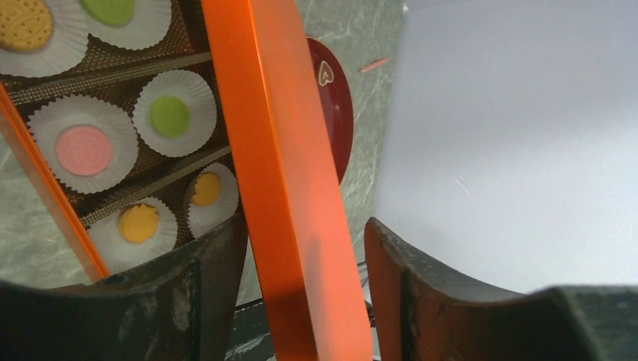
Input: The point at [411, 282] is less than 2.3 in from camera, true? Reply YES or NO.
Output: NO
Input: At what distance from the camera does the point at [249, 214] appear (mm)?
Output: Approx. 116 mm
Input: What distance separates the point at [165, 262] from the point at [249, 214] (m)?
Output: Approx. 0.033 m
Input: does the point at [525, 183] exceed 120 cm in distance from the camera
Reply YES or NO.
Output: NO
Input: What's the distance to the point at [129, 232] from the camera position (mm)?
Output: Approx. 329 mm
